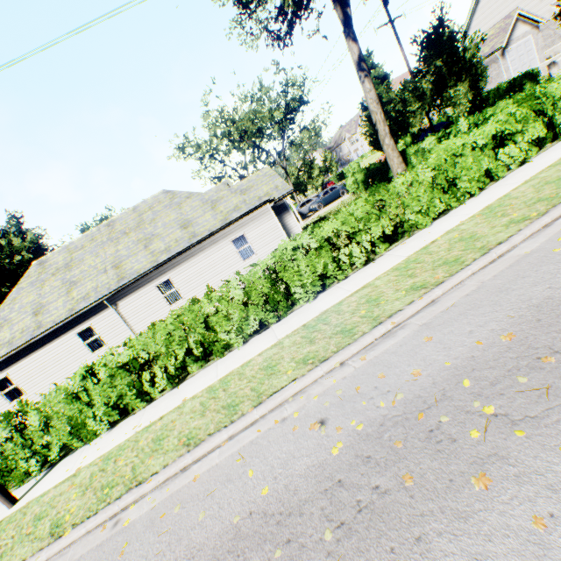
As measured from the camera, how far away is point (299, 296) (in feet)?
26.9

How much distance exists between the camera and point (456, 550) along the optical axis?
2.18 meters

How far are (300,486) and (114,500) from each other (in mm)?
3612

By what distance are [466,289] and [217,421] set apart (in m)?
5.14

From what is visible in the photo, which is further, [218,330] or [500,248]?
[218,330]

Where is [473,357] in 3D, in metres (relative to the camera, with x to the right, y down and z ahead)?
(2.53, 1.00, 3.67)

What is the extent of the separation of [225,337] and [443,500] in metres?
6.02

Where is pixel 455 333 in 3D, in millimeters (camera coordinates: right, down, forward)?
(2625, 796, 4211)

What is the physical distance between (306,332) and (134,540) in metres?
4.44

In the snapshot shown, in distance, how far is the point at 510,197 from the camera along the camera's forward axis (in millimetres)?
7211

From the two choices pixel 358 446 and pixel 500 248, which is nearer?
pixel 358 446

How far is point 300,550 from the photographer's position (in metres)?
2.74

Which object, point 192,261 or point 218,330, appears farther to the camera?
point 192,261

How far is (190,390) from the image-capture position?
23.2 feet

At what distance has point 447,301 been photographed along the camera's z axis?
4988 mm

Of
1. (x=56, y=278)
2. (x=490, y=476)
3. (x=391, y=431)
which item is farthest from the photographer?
(x=56, y=278)

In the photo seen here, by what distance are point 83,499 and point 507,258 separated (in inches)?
360

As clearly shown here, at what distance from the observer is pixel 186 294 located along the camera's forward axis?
1650cm

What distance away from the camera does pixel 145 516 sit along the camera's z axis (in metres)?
4.24

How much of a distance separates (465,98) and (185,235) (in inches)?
709

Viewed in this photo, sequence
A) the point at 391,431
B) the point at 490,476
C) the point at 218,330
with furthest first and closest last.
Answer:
the point at 218,330 > the point at 391,431 > the point at 490,476

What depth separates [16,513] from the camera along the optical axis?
620 cm

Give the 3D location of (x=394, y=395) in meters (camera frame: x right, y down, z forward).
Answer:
(1.54, 1.56, 3.79)
